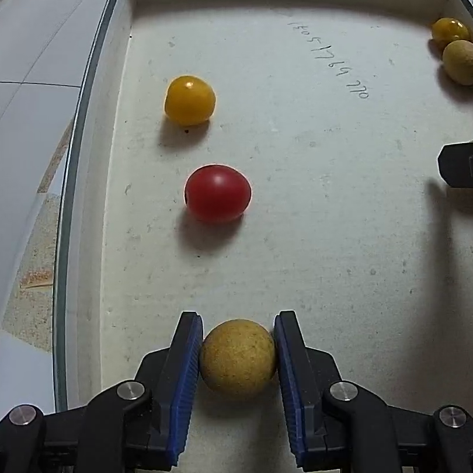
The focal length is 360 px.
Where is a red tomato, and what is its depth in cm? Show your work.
Position in the image: (217, 192)
Opposite edges: (184, 194), (250, 194)
Size in the image = 250 - 184 = 66 px
Actual size ~ 2.4 cm
Distance from the camera = focal length * actual size / size in the image = 360 * 2.4 / 66 = 13.1 cm
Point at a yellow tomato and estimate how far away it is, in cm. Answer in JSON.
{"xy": [188, 103], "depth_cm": 13.9}
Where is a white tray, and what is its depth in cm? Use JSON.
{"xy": [434, 295], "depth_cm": 13.3}
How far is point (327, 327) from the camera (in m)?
0.129
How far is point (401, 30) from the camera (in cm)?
18.2
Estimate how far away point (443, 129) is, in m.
0.159
